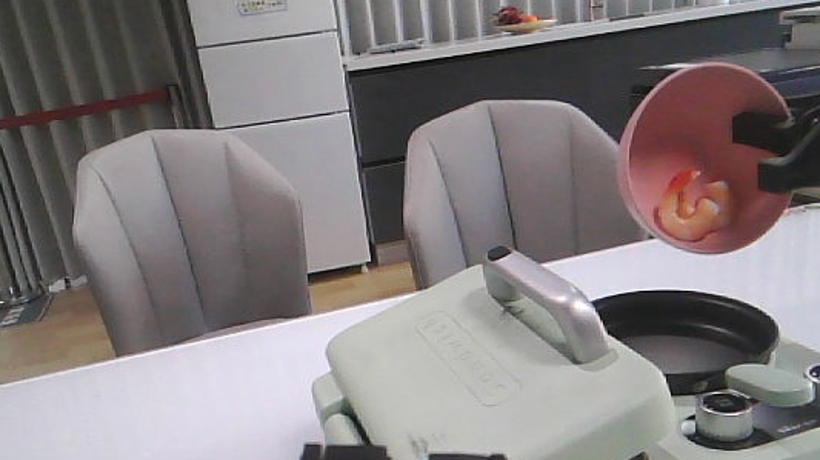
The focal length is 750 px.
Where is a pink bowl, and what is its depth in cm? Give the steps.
Position in the image: (677, 130)
Edge pixels: (704, 63), (704, 251)
Size in pixels = 251 - 63 = 188 px
Actual size ≈ 12.7 cm
Depth = focal length × actual size / size in pixels = 750 × 12.7 / 188 = 50.7 cm
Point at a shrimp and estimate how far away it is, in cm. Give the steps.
Position in the image: (686, 222)
Edge pixels: (663, 193), (728, 222)
Size in pixels = √((728 - 663)² + (222 - 193)²) = 71 px
Actual size ≈ 5.0 cm
Depth = focal length × actual size / size in pixels = 750 × 5.0 / 71 = 52.8 cm
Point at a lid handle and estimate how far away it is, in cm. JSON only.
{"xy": [513, 276], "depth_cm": 50.2}
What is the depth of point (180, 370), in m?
0.844
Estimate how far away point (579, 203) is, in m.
1.476
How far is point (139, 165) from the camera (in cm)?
167.7
